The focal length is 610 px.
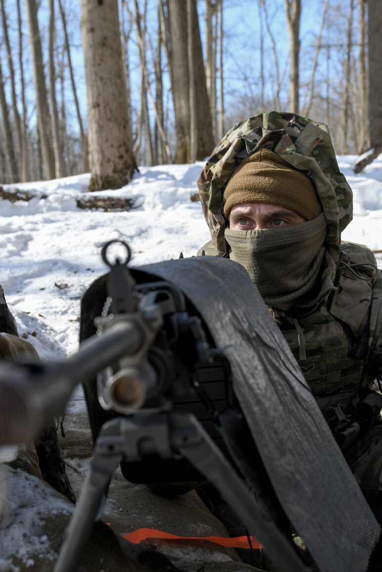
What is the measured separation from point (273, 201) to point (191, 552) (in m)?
1.21

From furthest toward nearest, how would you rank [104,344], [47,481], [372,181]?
1. [372,181]
2. [47,481]
3. [104,344]

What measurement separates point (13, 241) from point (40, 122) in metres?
10.6

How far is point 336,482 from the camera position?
5.15 feet

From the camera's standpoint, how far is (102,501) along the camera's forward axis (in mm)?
1316

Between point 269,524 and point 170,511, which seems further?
point 170,511

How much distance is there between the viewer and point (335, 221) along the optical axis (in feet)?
7.19

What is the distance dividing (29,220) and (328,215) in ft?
13.7

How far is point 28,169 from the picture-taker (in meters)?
21.0

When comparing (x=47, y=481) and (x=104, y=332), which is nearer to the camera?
(x=104, y=332)

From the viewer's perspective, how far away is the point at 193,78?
9.93 meters

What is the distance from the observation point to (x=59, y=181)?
8895mm

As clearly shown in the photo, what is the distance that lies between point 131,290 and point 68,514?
76cm

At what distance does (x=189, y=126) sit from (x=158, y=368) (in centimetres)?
1007

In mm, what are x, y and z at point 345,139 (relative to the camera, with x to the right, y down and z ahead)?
(5924, -5594, 24050)

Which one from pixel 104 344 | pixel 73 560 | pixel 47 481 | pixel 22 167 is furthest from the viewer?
pixel 22 167

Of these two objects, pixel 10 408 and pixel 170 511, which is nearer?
pixel 10 408

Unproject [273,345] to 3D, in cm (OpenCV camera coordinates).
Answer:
(22, 16, 160)

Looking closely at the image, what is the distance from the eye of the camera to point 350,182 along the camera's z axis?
279 inches

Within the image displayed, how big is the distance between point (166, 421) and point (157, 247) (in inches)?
157

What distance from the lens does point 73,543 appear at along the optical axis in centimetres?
102

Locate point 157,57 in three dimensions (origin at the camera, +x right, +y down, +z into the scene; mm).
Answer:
(-1052, -7097, 19605)

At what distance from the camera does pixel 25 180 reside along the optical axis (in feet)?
64.0
